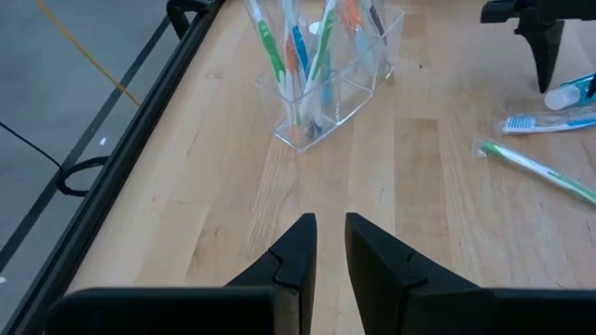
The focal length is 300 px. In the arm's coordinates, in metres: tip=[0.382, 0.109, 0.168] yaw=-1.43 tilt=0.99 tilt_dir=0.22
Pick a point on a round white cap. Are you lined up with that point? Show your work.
Round white cap: at (563, 97)
Going straight down, the gripper lands at: (337, 316)
Gap right in the image: about 0.256 m
Gap up in the image: about 0.204 m
Image right, in the arm's axes = (cos(yaw), sin(yaw)) = (cos(-1.43), sin(-1.43)) = (0.140, -0.990)
Image up, in the arm's axes = (-sin(yaw), cos(yaw)) = (0.990, 0.140)
Move = gap right * image right + gap up * image up = 0.256 * (0.140, -0.990) + 0.204 * (0.990, 0.140) = (0.238, -0.225) m
Target = tip + move = (0.382, 0.109) + (0.238, -0.225) = (0.620, -0.116) m
Length of the move = sqrt(0.238^2 + (-0.225)^2) = 0.328 m
Lined up (within 0.02 m)? 0.328 >= 0.02, so no
